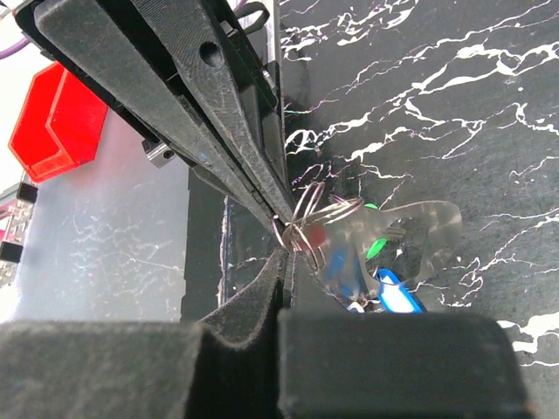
**Question:** Report the depth value at point (185,360).
**Answer:** 37 millimeters or so.

**Question:** camera to point (83,44) distance pls
**Answer:** The depth is 138 millimeters.

**Question:** Estimate how far from the lens point (63,17) is.
**Answer:** Roughly 133 millimeters from the viewpoint.

**Question:** does point (11,210) sit closer to the lens than point (509,246) does
**Answer:** no

